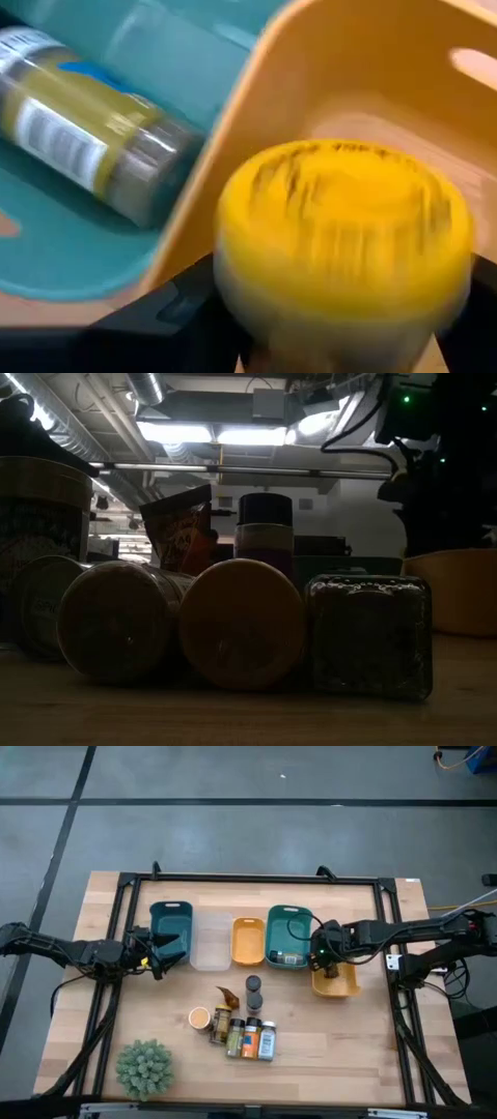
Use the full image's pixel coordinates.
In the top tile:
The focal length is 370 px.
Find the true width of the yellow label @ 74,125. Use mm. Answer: Close to 45mm.
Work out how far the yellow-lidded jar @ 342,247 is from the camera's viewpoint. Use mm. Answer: The depth is 69mm.
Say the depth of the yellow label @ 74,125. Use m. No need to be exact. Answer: The camera is 0.14m from the yellow label @ 74,125.
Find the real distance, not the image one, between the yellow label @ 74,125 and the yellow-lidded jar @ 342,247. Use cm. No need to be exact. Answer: The distance is about 12cm.
